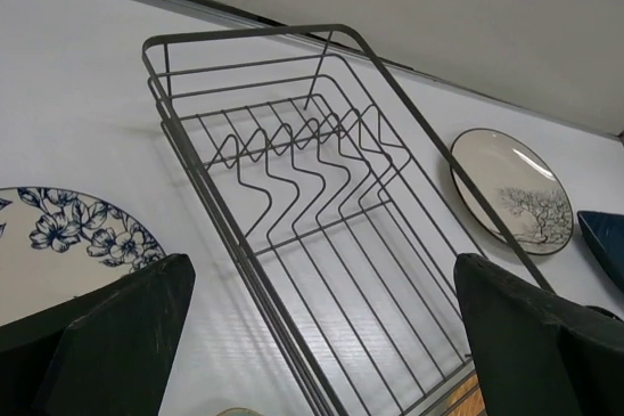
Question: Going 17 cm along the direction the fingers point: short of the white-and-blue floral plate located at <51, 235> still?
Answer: no

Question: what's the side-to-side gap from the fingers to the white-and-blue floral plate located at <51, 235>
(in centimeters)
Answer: From here, 23.1 cm left.

